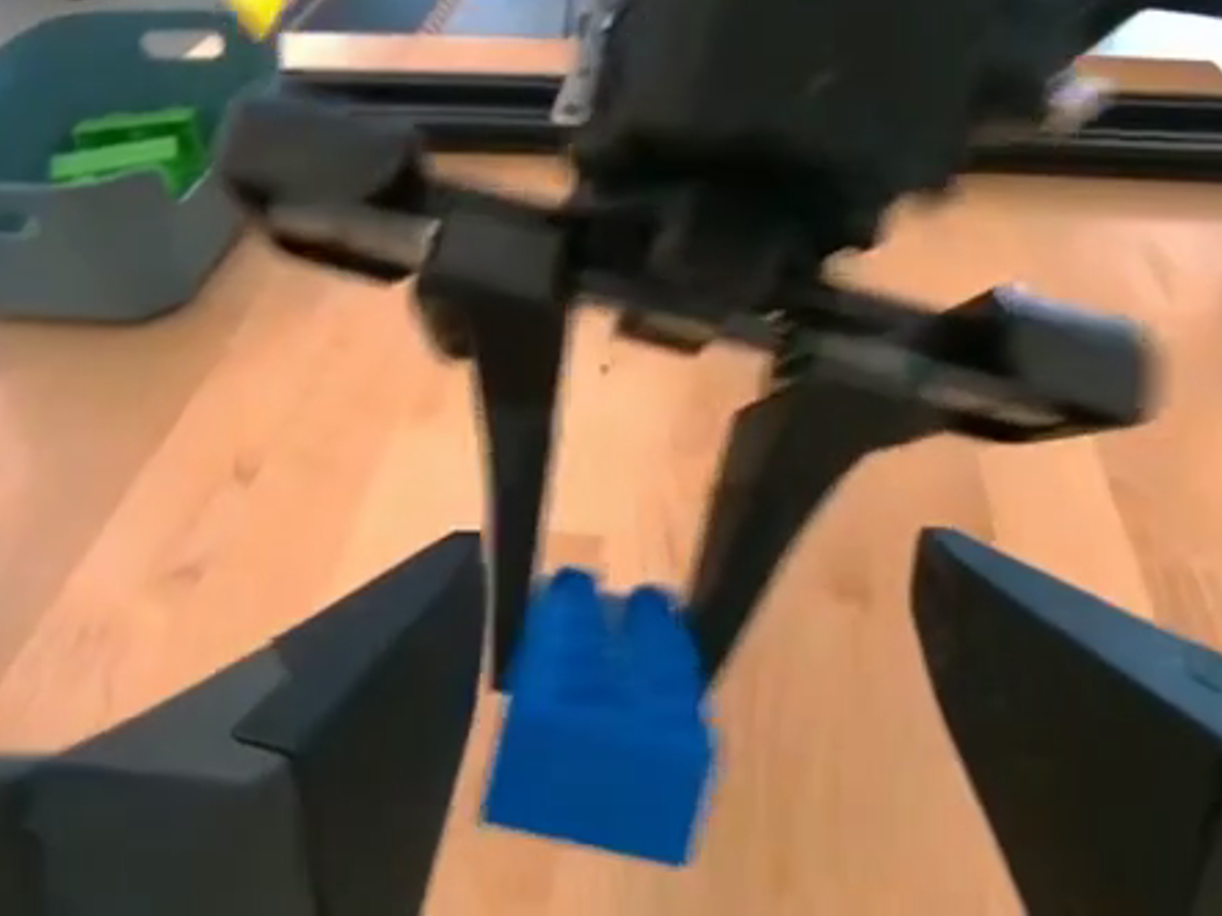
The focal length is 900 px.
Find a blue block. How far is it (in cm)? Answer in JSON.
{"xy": [602, 751], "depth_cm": 12.8}
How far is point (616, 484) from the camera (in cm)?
34.2
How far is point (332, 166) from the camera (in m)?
0.160
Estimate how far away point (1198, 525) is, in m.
0.321
